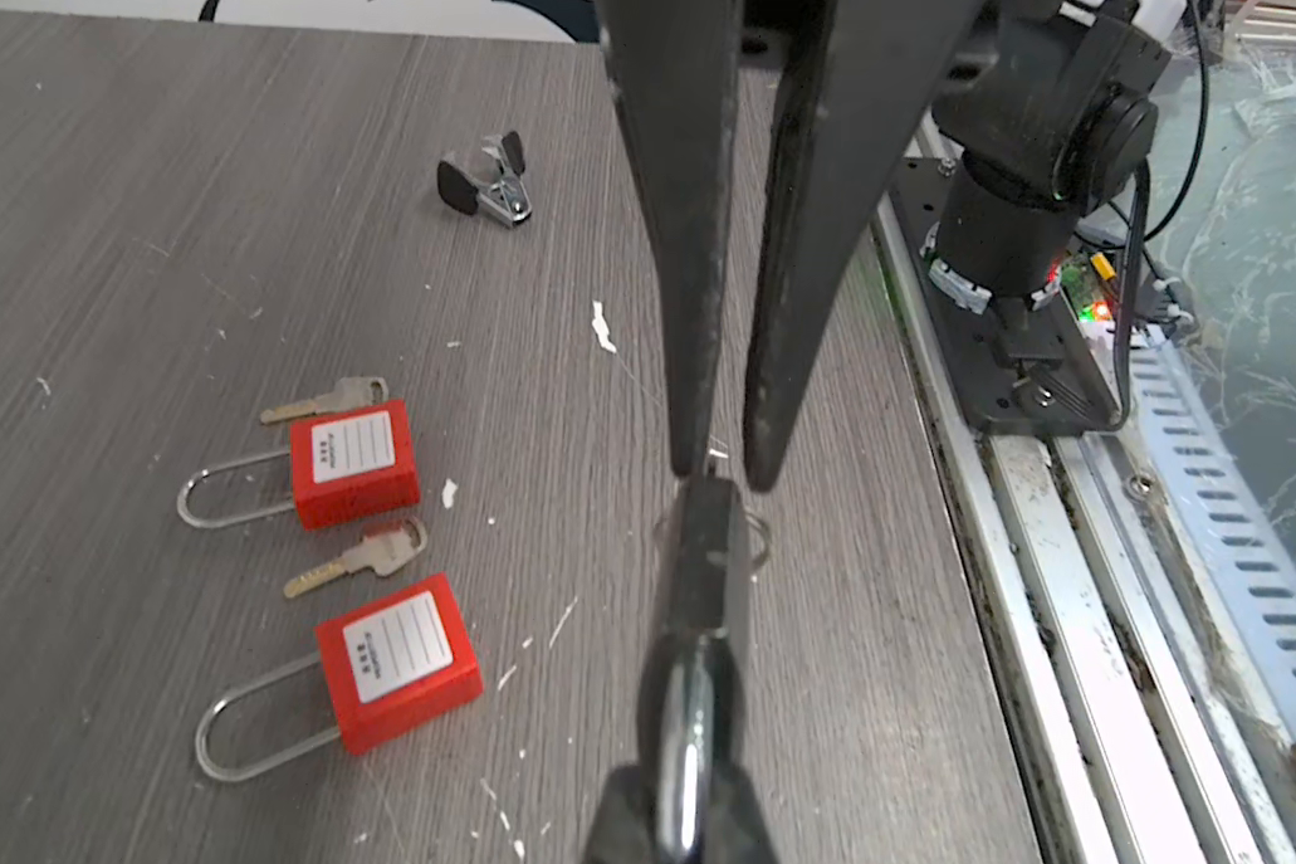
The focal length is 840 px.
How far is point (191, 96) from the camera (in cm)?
54.3
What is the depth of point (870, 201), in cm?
11.1
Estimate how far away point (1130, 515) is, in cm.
35.7
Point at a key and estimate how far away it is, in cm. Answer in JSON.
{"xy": [358, 390], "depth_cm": 37.9}
